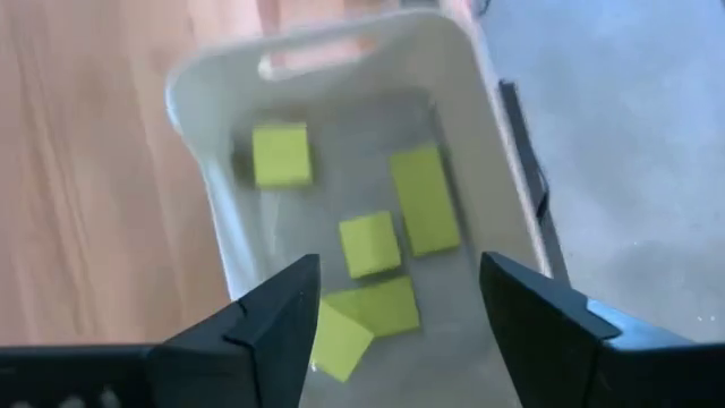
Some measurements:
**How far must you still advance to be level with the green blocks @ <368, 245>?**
8.9 cm

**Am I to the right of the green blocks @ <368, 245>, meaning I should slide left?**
yes

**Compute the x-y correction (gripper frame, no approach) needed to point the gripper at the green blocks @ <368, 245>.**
1.1 cm left, 3.8 cm down

